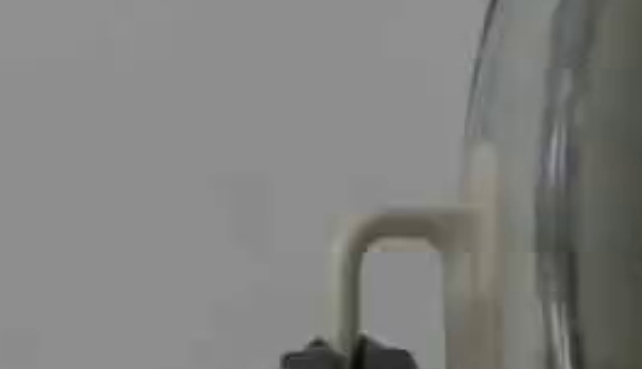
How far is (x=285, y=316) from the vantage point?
54.4 cm

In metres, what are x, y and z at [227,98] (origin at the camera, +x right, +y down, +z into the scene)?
(-0.066, -0.061, 0.563)

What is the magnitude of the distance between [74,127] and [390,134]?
221mm

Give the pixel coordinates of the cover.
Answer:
(601, 76)

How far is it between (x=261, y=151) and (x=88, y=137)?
0.121m

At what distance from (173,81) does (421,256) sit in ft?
0.694

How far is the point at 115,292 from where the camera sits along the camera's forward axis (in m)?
0.541

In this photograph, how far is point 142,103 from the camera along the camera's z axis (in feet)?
1.838

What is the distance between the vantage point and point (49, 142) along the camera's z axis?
1.817ft

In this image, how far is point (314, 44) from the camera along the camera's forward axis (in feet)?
1.876

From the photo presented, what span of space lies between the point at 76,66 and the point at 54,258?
13.6 centimetres

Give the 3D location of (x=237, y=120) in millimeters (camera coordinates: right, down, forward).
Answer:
(-59, -45, 561)

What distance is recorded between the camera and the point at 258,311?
0.544 m

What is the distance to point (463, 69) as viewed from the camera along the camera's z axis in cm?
57.5

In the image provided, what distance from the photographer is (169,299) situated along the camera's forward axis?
542 mm
